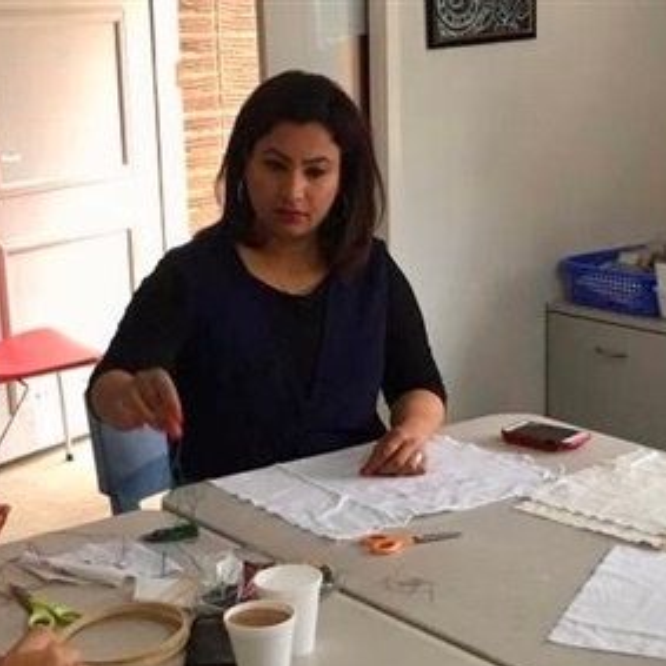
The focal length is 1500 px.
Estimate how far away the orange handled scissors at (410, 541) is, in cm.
199.5
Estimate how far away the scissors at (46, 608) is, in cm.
177.9
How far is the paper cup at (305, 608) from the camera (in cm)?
167.8
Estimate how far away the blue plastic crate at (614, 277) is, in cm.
378.9
